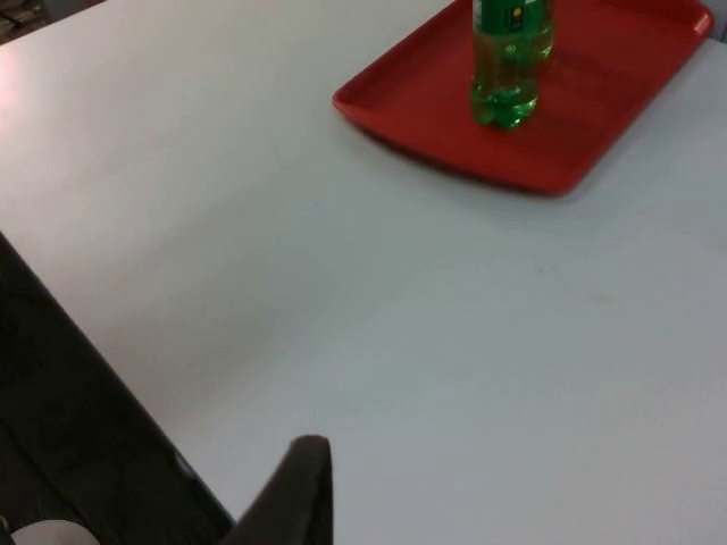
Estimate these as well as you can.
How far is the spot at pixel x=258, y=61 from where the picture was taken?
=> 30.5 in
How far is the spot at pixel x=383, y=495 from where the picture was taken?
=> 16.6 in
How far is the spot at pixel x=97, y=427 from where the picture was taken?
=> 51.3 in
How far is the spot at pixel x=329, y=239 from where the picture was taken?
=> 22.7 in
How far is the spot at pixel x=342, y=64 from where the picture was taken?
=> 29.7 in
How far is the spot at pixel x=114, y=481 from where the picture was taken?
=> 48.2 in
